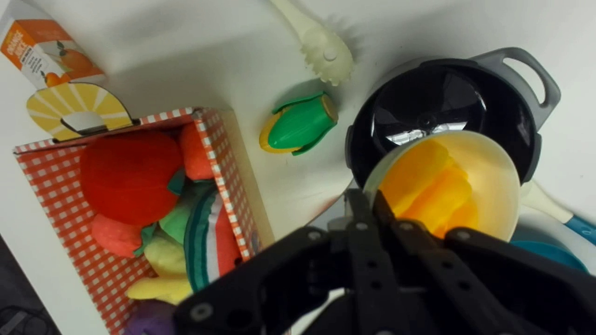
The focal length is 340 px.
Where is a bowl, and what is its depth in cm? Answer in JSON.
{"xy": [495, 186], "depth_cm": 18.8}
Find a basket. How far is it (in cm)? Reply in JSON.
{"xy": [228, 172], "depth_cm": 27.6}
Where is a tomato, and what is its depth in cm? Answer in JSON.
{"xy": [128, 174], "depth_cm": 26.6}
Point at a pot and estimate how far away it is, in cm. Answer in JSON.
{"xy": [428, 99], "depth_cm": 28.8}
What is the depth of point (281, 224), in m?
0.382
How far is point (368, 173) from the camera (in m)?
0.266
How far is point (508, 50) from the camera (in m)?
0.200
